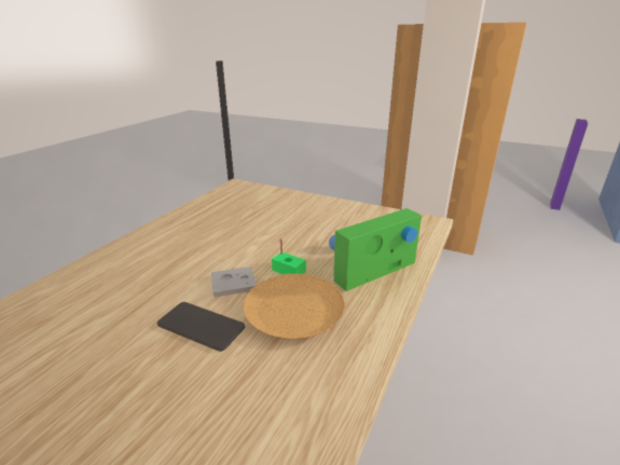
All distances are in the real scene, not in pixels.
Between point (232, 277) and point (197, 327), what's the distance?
16 cm.
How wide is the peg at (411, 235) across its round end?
3 cm.
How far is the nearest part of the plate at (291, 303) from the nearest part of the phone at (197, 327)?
1 cm.
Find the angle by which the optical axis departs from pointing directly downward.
62 degrees.
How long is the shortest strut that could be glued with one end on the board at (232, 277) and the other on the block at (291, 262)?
5 cm.
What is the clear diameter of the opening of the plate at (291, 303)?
20 cm.
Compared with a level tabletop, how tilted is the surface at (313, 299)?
0 degrees.
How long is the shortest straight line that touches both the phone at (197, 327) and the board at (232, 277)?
4 cm.
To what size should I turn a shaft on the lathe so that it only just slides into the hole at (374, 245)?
5 cm.
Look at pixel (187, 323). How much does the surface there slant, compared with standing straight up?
90 degrees.
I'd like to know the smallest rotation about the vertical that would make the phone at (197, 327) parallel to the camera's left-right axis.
26 degrees.
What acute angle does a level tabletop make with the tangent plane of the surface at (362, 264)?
90 degrees.
